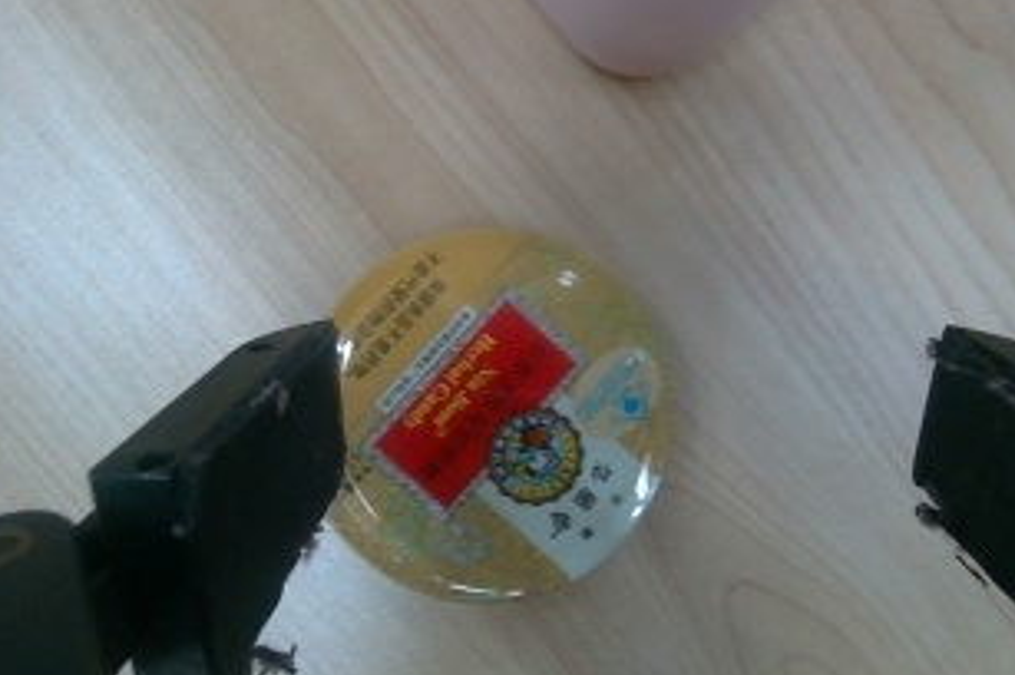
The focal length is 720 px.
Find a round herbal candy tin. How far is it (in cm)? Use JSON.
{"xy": [507, 418], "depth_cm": 13.5}
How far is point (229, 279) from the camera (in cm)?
15.2
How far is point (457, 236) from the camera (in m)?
0.14
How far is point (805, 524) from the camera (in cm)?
16.5
